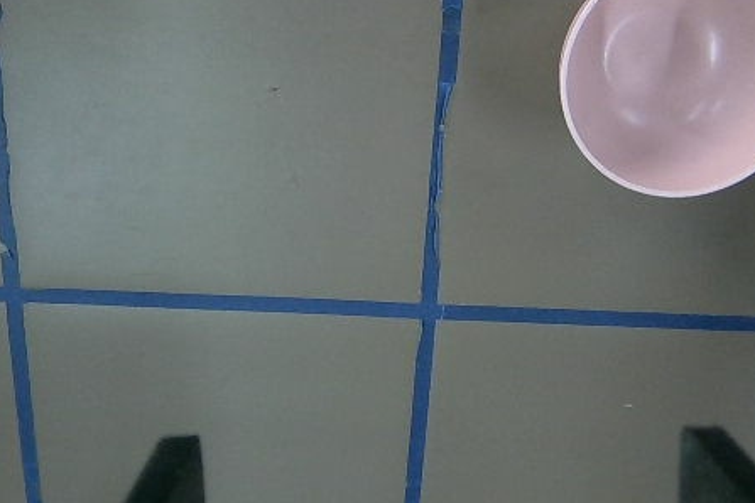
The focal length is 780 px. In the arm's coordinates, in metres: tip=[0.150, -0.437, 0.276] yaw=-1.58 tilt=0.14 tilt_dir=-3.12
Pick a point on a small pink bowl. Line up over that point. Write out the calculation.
Small pink bowl: pixel (688, 68)
Where the gripper would land: (401, 153)
Error right in the image ~ 0.150 m
Error up in the image ~ 0.044 m
Image right, in the arm's axes = (cos(yaw), sin(yaw)) = (cos(-1.58), sin(-1.58)) = (-0.009, -1.000)
Image up, in the arm's axes = (-sin(yaw), cos(yaw)) = (1.000, -0.009)
Move = error right * image right + error up * image up = 0.150 * (-0.009, -1.000) + 0.044 * (1.000, -0.009) = (0.043, -0.150) m
Target = tip + move = (0.150, -0.437) + (0.043, -0.150) = (0.193, -0.587) m
Length of the move = sqrt(0.043**2 + (-0.150)**2) = 0.156 m
Already lined up (within 0.02 m)? 0.156 >= 0.02, so no
